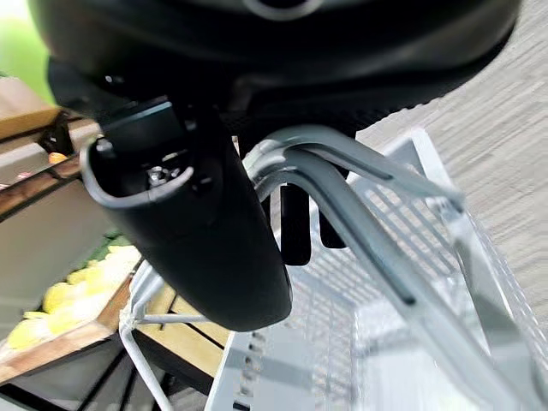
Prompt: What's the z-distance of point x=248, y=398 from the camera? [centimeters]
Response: Depth: 27.5 centimeters.

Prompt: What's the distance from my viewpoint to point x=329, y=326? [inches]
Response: 15.4 inches from the camera.

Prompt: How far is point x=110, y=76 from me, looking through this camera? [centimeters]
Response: Estimated at 4.9 centimeters.

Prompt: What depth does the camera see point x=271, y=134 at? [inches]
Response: Point x=271, y=134 sits about 2.9 inches away.

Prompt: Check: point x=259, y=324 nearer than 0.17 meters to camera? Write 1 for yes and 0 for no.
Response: 1

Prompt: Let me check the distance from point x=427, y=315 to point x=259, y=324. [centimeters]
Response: Around 4.8 centimeters, point to point.

